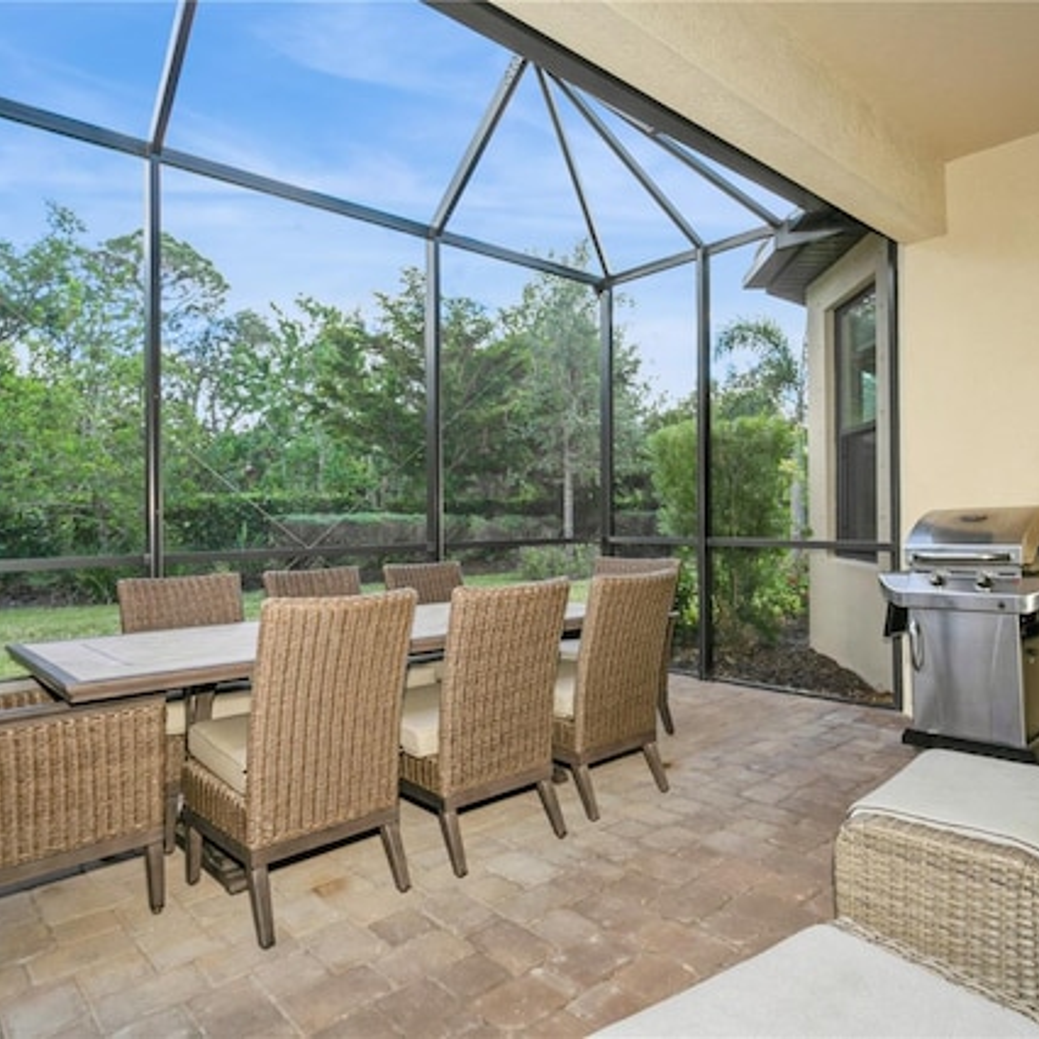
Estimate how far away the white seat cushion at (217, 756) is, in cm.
244.1
